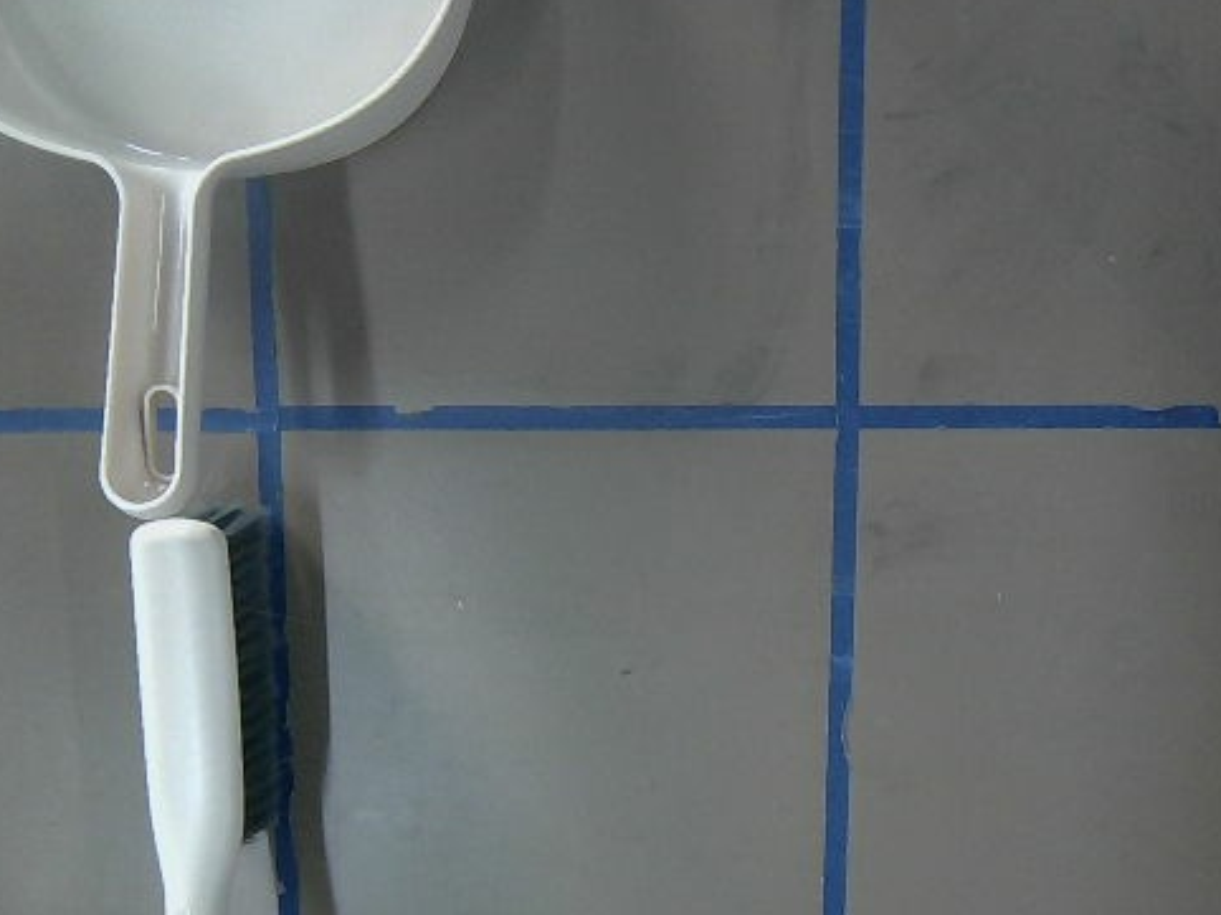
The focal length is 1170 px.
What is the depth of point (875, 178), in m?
0.472
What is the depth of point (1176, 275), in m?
0.474
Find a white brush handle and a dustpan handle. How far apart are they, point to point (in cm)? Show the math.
White brush handle: at (178, 556), depth: about 44.8 cm
Dustpan handle: at (155, 333), depth: about 45.5 cm
Difference across the image: about 8.8 cm
Depth difference = 45.5 - 44.8 = 0.7 cm
Straight-line distance = sqrt(difference across the image^2 + depth difference^2) = sqrt(8.8^2 + 0.7^2) = 8.8 cm
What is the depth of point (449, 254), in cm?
48.3
